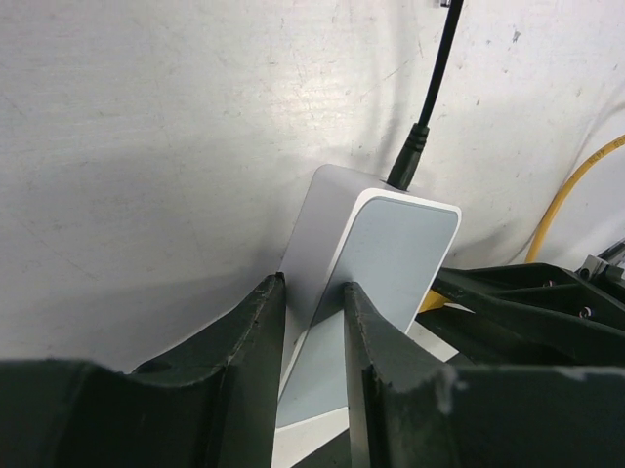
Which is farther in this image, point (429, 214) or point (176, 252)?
point (429, 214)

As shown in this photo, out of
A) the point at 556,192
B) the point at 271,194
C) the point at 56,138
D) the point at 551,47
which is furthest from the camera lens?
the point at 556,192

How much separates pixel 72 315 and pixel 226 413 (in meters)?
0.068

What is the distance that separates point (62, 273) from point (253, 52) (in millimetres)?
74

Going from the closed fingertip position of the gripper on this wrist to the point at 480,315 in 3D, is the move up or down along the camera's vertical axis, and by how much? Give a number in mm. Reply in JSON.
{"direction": "down", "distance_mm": 21}

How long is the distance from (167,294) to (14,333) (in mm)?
39

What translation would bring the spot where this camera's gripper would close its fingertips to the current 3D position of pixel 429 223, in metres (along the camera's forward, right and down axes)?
(0.009, 0.043, -0.023)

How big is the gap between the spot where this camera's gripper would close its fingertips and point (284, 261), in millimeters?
14

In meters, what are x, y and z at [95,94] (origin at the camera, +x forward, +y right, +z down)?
(0.094, -0.047, -0.031)

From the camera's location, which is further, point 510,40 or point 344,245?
point 510,40

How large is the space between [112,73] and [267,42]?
1.56 inches

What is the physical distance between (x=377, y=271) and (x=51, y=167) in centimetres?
10.4

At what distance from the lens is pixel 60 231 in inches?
4.03

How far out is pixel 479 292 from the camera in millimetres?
201

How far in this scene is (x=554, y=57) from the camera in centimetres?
20.6

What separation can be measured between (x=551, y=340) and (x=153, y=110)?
0.591 feet

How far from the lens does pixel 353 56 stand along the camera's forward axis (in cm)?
13.1

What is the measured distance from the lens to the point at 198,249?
0.424ft

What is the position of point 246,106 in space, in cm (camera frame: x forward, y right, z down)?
(11.7, -1.8, -3.5)

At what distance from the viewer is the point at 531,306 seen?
187 millimetres

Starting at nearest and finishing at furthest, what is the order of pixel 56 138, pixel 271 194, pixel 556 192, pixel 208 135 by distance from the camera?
pixel 56 138, pixel 208 135, pixel 271 194, pixel 556 192

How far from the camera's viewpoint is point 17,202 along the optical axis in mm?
94

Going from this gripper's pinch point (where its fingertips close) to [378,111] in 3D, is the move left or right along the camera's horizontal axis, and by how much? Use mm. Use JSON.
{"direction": "right", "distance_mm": 23}

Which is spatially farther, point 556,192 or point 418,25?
point 556,192

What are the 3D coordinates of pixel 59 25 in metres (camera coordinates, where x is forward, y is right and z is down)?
(0.085, -0.050, -0.041)

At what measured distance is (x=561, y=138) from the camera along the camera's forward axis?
25.5 centimetres

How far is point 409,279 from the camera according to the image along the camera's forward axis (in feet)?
0.560
